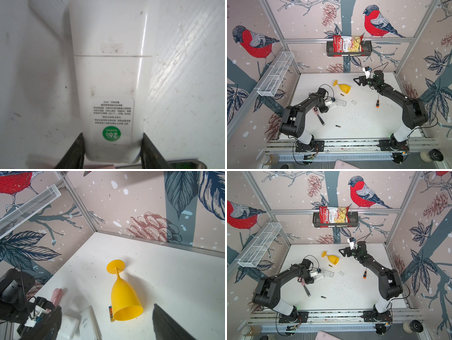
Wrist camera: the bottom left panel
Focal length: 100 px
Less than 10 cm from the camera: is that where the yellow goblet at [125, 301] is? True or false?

False.

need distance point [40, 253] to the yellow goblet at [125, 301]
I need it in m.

0.628 m

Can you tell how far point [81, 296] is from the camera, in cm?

I'd say 42.0 cm.

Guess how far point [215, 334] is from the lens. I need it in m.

About 0.212 m from the camera.

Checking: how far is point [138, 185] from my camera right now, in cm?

Approximately 35.5 cm.

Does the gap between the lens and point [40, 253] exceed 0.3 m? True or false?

True.

